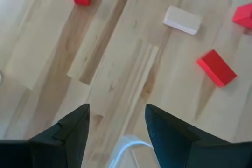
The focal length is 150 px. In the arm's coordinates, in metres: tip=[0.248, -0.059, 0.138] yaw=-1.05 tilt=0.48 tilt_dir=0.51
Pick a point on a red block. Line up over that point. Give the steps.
Red block: pixel (216, 68)
Where the gripper would land: (111, 108)
Error right in the image ≈ 0.179 m
Error up in the image ≈ 0.065 m
Image right, in the arm's axes = (cos(yaw), sin(yaw)) = (cos(-1.05), sin(-1.05)) = (0.498, -0.867)
Image up, in the arm's axes = (-sin(yaw), cos(yaw)) = (0.867, 0.498)
Move = error right × image right + error up × image up = 0.179 × (0.498, -0.867) + 0.065 × (0.867, 0.498) = (0.145, -0.123) m
Goal = tip + move = (0.248, -0.059) + (0.145, -0.123) = (0.393, -0.182) m
Length of the move = √(0.145² + (-0.123)²) = 0.190 m
Lined up before moving (within 0.02 m)? 0.190 ≥ 0.02, so no
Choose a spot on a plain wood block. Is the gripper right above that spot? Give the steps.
Plain wood block: pixel (181, 20)
Where the gripper would land: (111, 108)
Error right in the image ≈ 0.125 m
Error up in the image ≈ 0.152 m
Image right, in the arm's axes = (cos(yaw), sin(yaw)) = (cos(-1.05), sin(-1.05)) = (0.498, -0.867)
Image up, in the arm's axes = (-sin(yaw), cos(yaw)) = (0.867, 0.498)
Move = error right × image right + error up × image up = 0.125 × (0.498, -0.867) + 0.152 × (0.867, 0.498) = (0.194, -0.033) m
Goal = tip + move = (0.248, -0.059) + (0.194, -0.033) = (0.442, -0.092) m
Length of the move = √(0.194² + (-0.033)²) = 0.197 m
Lined up (within 0.02 m)? 0.197 ≥ 0.02, so no
